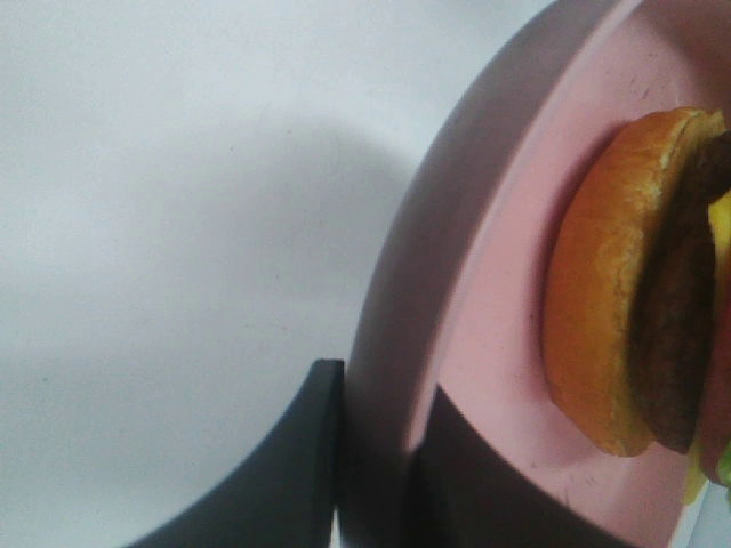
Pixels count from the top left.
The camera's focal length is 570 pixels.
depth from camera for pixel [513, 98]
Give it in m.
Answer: The camera is 0.081 m from pixel [513, 98].
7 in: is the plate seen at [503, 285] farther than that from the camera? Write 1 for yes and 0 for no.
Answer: 0
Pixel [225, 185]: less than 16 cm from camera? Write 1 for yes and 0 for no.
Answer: 0
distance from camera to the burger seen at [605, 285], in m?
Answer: 0.135 m, roughly.
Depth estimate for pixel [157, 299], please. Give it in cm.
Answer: 24.7 cm or so.
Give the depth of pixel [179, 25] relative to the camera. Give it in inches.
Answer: About 8.9 in.
